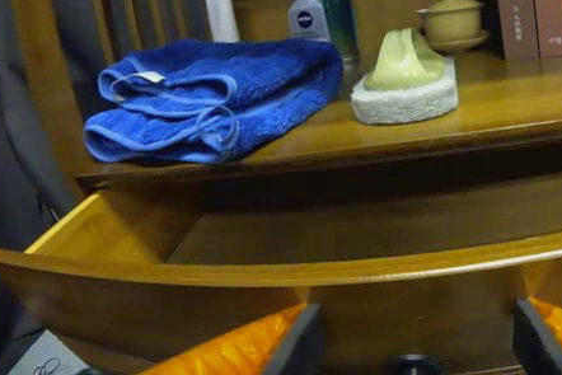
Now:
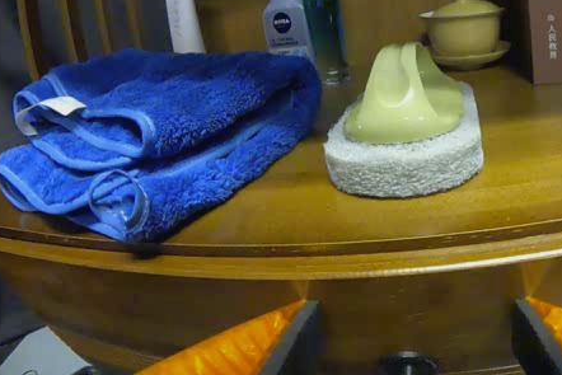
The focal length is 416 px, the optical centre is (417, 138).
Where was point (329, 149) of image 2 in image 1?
[354, 96]
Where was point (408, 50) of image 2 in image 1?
[406, 32]
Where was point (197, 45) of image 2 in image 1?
[235, 38]
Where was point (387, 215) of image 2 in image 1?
[394, 136]
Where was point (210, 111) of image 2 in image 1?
[270, 75]
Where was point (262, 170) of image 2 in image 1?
[306, 118]
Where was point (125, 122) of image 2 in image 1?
[209, 83]
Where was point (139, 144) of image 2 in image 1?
[223, 97]
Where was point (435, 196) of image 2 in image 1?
[426, 122]
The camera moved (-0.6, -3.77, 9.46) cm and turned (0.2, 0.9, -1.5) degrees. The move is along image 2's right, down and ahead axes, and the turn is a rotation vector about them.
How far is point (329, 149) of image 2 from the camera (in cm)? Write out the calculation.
Same point in image 1: (354, 96)
Lens distortion: too large to triangulate
Estimated depth ~ 17.9 cm
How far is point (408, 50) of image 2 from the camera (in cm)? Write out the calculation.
Same point in image 1: (406, 32)
Lens distortion: too large to triangulate
Estimated depth ~ 19.8 cm
